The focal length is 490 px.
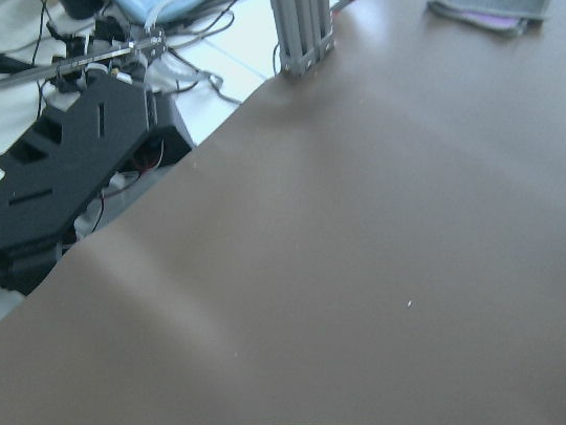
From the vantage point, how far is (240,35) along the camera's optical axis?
747 mm

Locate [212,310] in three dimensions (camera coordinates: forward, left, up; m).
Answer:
(0.450, 0.066, -0.091)

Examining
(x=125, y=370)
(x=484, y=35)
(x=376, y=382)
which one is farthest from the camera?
(x=484, y=35)

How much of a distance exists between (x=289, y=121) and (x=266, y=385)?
0.889 ft

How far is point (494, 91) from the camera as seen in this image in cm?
49.5

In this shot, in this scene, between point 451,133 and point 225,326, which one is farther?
point 451,133

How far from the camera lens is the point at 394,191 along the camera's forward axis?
469 millimetres

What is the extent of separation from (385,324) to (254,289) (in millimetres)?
122

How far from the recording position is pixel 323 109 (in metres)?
0.523

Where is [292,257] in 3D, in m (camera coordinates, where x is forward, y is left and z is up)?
(0.458, -0.009, -0.043)

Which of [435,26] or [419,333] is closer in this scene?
[419,333]

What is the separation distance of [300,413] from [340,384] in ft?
0.133

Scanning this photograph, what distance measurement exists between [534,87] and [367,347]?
1.005 ft

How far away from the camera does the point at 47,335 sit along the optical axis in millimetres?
469

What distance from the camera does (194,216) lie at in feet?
1.627

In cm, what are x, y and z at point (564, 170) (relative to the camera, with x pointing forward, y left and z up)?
(44.6, -25.5, 3.8)

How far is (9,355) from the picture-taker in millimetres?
466

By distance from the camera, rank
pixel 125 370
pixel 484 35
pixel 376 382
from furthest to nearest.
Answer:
1. pixel 484 35
2. pixel 125 370
3. pixel 376 382

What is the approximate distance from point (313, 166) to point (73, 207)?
10.16 inches

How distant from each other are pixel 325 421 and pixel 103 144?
372 millimetres

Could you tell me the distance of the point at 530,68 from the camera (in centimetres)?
49.9

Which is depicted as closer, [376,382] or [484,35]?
[376,382]

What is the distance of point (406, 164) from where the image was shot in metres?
0.478
